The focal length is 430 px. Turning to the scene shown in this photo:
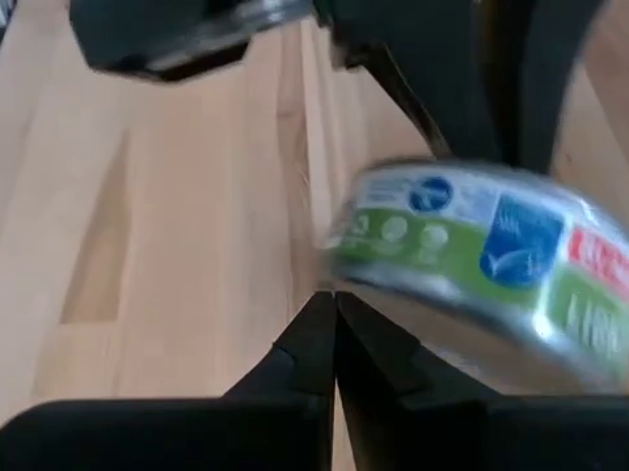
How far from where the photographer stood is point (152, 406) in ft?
0.114

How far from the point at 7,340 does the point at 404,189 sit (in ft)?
0.668

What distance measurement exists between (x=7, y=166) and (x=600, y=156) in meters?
0.313

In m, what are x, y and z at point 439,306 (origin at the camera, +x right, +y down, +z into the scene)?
(0.025, 0.014, 0.087)

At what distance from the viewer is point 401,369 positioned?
66mm

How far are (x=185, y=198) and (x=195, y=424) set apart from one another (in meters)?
0.189

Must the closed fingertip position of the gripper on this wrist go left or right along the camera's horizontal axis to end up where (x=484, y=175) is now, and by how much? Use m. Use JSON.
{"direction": "right", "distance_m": 0.030}

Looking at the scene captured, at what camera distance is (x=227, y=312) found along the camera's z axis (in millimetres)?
182

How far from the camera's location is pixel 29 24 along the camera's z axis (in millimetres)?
310

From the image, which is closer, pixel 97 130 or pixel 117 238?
pixel 117 238

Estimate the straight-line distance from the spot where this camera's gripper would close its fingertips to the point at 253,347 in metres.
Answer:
0.076

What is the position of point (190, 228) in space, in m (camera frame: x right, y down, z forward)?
(-0.060, -0.003, 0.204)

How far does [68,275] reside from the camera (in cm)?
20.6

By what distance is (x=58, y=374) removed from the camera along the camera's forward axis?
0.184 meters

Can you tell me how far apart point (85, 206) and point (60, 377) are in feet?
0.292

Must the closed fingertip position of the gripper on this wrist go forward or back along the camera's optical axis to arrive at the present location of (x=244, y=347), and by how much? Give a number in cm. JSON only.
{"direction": "forward", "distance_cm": 6.5}

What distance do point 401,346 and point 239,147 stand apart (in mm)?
168

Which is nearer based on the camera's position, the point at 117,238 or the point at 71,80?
the point at 117,238

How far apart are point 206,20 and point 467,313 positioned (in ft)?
0.264

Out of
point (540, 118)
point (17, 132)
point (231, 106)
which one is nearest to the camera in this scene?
point (540, 118)

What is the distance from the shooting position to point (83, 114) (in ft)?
0.834

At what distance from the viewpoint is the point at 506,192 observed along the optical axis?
0.296ft

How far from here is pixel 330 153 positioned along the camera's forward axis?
0.678 feet

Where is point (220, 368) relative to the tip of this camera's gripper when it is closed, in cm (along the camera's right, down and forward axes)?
(-4.5, 3.6, 6.3)

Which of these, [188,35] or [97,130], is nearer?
[188,35]

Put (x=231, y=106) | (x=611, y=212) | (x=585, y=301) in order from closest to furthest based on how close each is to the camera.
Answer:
(x=585, y=301) < (x=611, y=212) < (x=231, y=106)

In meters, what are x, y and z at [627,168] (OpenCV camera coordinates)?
(0.127, -0.027, 0.176)
